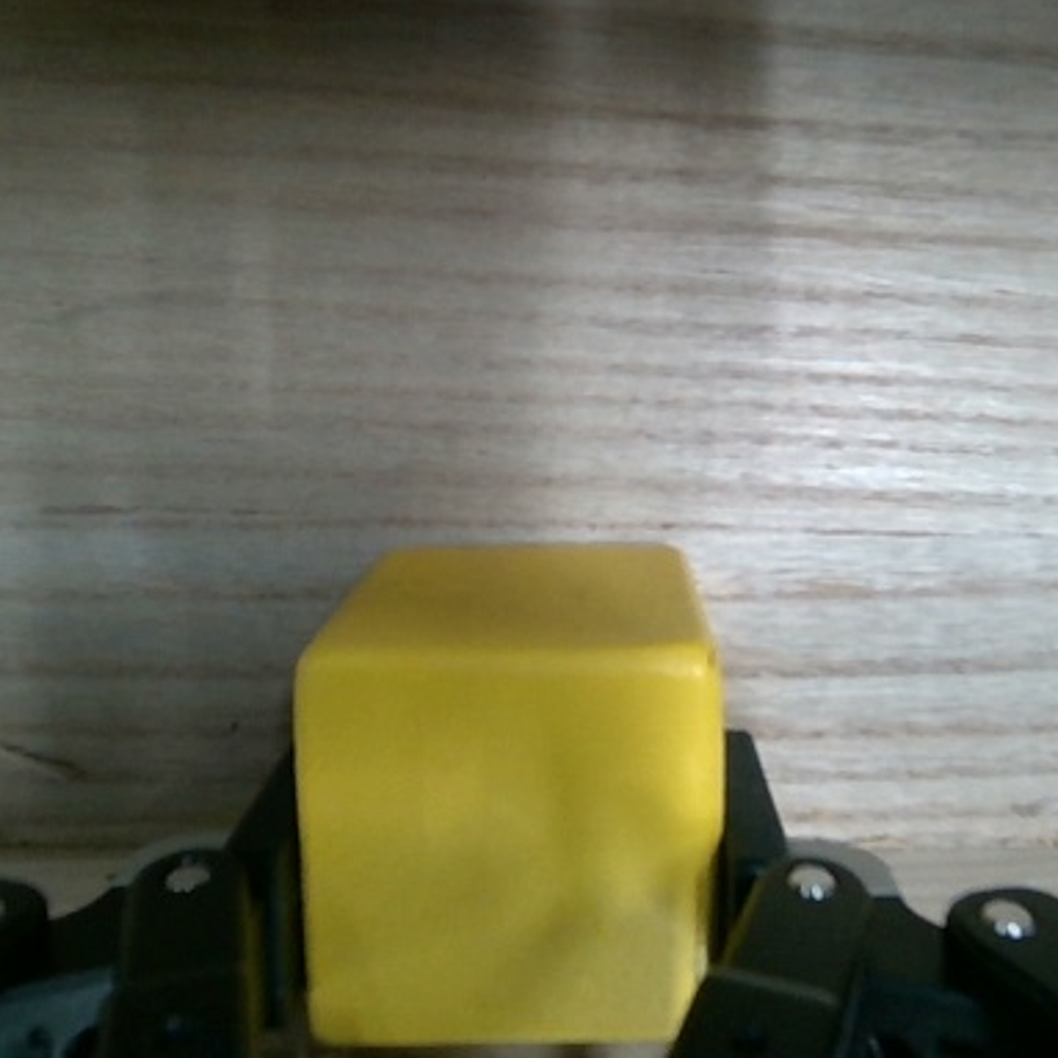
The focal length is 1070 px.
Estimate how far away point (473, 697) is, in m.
0.12
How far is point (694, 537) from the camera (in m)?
0.17
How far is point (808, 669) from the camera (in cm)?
17.8
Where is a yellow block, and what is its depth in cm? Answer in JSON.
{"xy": [515, 719], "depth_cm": 12.3}
